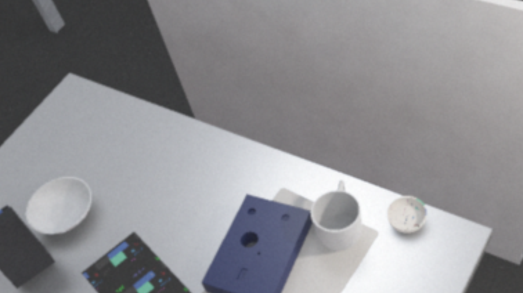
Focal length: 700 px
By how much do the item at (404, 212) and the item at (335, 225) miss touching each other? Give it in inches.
1.7

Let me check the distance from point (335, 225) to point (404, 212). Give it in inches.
4.8

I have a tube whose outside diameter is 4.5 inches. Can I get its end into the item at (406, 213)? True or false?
False.

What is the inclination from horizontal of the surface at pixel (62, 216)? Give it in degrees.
0

